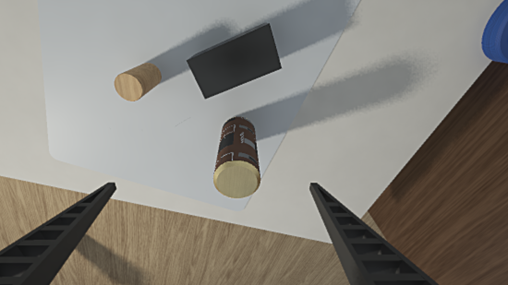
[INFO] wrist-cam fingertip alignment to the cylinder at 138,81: 9.7 centimetres to the left, 2.5 centimetres up
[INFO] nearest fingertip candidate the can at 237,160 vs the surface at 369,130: The can at 237,160
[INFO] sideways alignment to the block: 1.2 centimetres to the right
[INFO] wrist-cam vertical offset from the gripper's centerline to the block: 4.5 centimetres up
